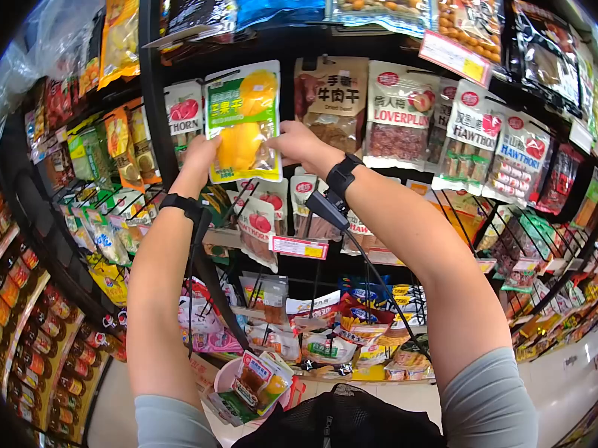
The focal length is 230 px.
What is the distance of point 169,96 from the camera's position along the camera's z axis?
0.422m

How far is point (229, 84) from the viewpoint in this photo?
402 millimetres

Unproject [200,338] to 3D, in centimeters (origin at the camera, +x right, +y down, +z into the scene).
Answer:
(-64.1, 73.3, 124.5)

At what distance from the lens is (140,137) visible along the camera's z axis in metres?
0.475

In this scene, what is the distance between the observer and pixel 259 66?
0.374m

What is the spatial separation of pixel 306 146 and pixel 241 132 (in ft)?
0.604

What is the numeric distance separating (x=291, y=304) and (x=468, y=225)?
0.721 m

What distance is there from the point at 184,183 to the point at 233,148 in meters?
0.153

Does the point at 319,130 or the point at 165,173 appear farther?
the point at 319,130

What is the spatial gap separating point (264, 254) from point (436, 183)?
49.7cm

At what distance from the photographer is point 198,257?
1.766 ft

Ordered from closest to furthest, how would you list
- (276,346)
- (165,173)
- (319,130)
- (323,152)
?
(323,152), (165,173), (319,130), (276,346)

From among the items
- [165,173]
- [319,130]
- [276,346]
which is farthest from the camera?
[276,346]

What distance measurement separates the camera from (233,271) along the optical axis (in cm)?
100.3

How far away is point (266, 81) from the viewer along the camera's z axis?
38.6 centimetres

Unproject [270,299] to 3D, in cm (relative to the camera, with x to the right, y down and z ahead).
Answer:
(-10.0, 26.2, 76.6)

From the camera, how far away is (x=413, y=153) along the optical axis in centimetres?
45.4

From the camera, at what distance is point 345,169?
0.293 metres

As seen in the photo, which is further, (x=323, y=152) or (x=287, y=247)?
(x=287, y=247)

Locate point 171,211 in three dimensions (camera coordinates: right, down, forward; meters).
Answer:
(-0.187, -0.018, 0.300)

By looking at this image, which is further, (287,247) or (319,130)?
(319,130)

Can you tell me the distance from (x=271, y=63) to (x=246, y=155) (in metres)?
0.197

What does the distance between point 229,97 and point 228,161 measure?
14.0 cm
